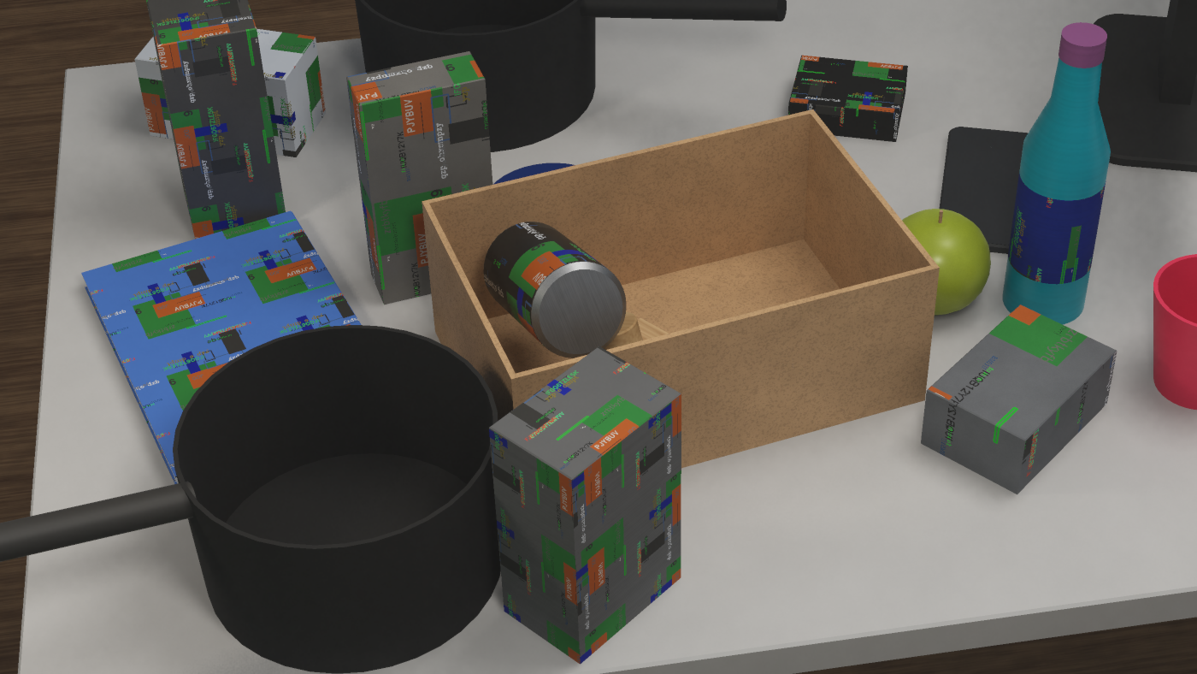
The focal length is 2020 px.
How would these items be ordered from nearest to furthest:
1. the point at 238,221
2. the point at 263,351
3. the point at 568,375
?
the point at 568,375, the point at 263,351, the point at 238,221

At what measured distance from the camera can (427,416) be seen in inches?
53.10

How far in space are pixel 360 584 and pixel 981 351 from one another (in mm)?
466

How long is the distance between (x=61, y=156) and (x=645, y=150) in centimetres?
52.7

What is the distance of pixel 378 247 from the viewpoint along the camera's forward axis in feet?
4.845

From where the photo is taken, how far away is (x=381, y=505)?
4.421 feet

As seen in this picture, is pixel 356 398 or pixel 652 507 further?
pixel 356 398

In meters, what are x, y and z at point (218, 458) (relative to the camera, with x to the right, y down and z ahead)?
(-0.247, 0.079, 1.312)

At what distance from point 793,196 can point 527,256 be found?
263mm

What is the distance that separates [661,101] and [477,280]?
1.056 ft

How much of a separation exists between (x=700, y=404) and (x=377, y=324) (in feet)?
0.932

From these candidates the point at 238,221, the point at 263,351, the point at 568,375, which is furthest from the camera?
the point at 238,221

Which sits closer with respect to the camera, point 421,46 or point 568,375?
point 568,375

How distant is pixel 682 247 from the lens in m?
1.517

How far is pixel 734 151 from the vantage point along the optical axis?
4.845 feet

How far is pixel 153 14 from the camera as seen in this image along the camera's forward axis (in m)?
1.490

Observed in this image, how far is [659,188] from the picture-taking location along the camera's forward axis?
1.473m

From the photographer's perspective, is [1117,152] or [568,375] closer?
[568,375]

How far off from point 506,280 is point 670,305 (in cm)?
17.7

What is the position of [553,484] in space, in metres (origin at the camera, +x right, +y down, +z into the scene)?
(-0.026, 0.085, 1.156)

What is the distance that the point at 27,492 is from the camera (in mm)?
2521

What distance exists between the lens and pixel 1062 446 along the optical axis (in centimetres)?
137.5

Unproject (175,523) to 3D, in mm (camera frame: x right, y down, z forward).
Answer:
(-282, 124, 1346)
